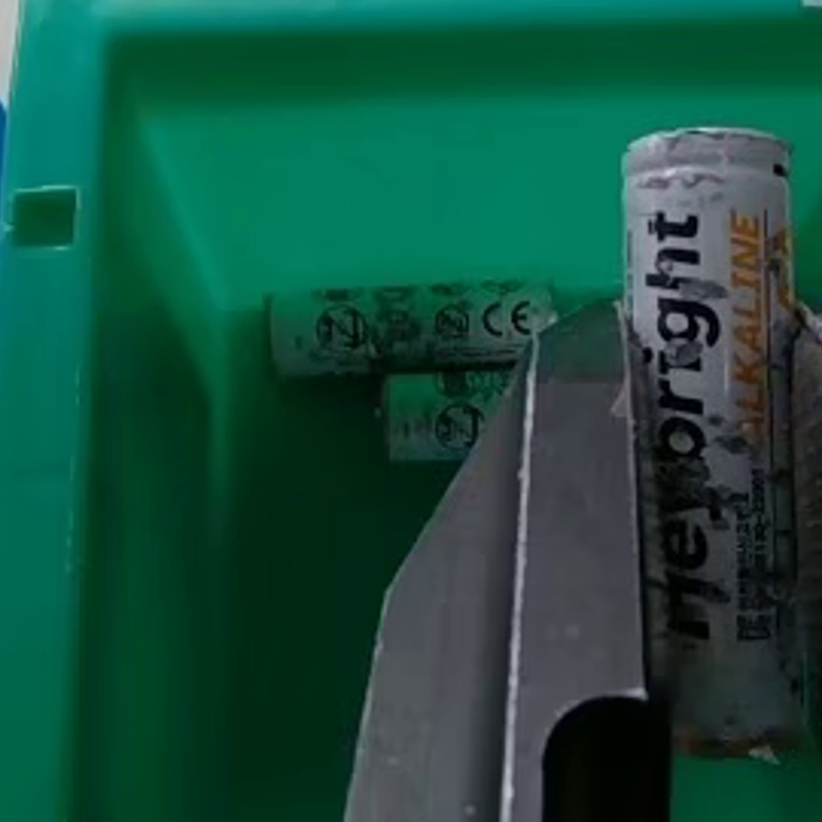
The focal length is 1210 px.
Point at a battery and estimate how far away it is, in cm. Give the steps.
Pixel: (713, 446)
Edges: (708, 129), (717, 750)
Apparent span = √((717 − 708)² + (750 − 129)²) = 621 px
True span ≈ 4.5 cm
Distance from the camera = focal length × true span / apparent span = 1210 × 4.5 / 621 = 8.8 cm
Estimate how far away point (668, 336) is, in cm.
8.9
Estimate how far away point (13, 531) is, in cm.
11.4
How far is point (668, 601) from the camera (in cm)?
7.6
